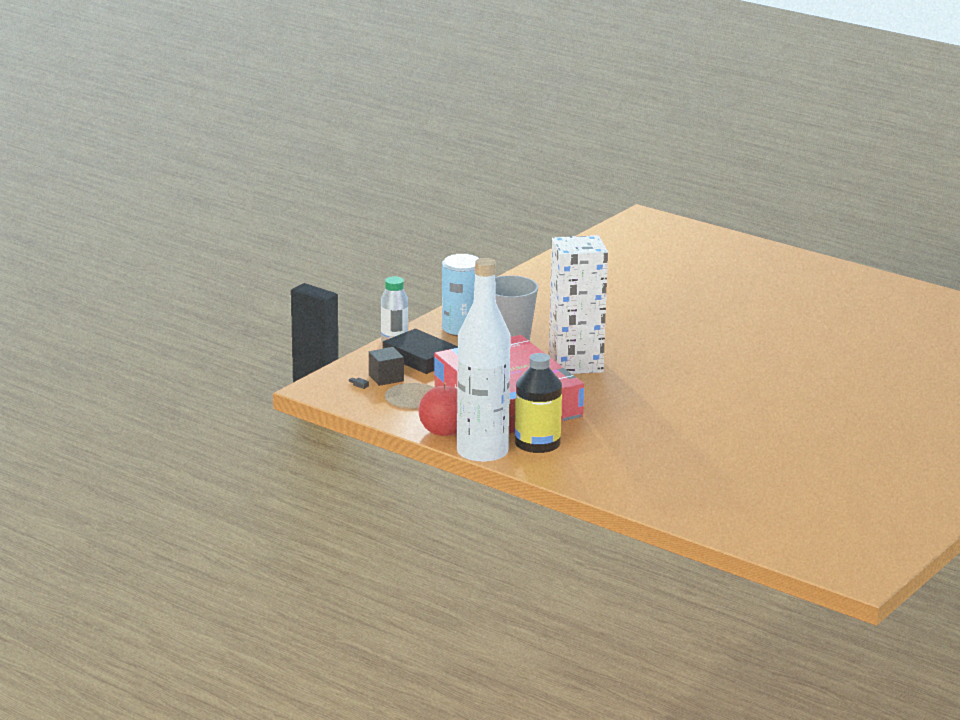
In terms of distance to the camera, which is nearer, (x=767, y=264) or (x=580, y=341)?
(x=580, y=341)

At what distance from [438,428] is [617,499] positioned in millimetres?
309

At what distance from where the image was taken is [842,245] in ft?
20.67

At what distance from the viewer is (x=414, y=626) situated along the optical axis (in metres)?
4.51

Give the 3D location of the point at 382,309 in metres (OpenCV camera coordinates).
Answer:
(-0.157, -0.082, 3.800)

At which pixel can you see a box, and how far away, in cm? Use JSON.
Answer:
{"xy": [418, 349], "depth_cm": 374.4}

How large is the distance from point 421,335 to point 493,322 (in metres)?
0.43

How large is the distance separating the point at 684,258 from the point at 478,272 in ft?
2.93

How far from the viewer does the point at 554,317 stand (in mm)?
3715

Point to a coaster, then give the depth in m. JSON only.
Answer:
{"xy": [407, 395], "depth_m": 3.641}

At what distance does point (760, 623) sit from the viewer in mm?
4541

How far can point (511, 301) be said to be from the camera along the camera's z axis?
3.74 metres

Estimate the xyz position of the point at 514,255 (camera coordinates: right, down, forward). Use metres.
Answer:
(0.091, -0.276, 6.209)

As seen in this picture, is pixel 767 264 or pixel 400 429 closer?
pixel 400 429

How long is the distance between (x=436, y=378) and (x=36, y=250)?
277.5cm

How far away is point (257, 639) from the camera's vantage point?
446.6 centimetres

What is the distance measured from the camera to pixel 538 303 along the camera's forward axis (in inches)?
156.68

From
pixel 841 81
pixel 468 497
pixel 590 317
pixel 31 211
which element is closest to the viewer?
pixel 590 317

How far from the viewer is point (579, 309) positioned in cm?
368.2
